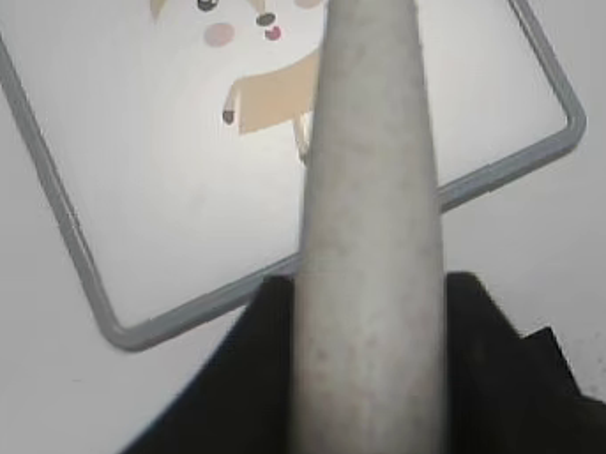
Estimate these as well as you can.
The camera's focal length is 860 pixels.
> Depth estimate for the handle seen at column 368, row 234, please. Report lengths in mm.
96 millimeters
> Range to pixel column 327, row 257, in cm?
9.7 centimeters
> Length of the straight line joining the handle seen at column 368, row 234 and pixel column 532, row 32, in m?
0.308 meters
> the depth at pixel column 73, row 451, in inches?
14.7 inches
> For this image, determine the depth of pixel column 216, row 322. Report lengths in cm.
37.7 centimeters
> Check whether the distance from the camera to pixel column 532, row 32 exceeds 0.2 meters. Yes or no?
yes
